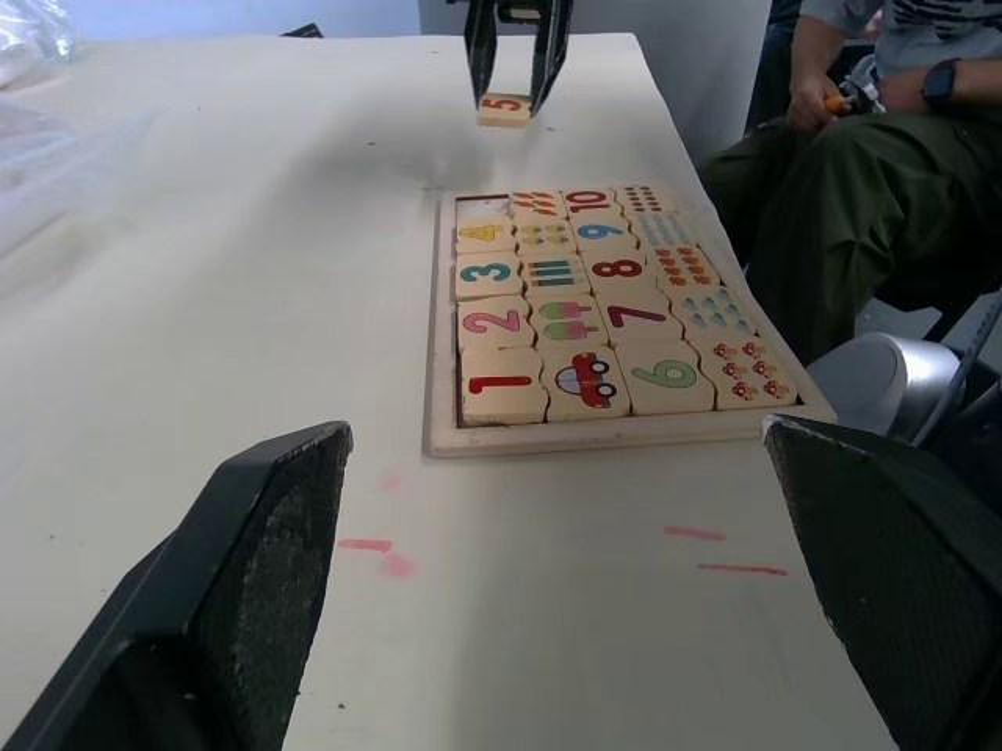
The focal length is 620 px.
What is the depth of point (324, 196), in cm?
35.3
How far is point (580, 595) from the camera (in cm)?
15.4
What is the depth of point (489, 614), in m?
0.149
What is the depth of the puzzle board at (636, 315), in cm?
24.5
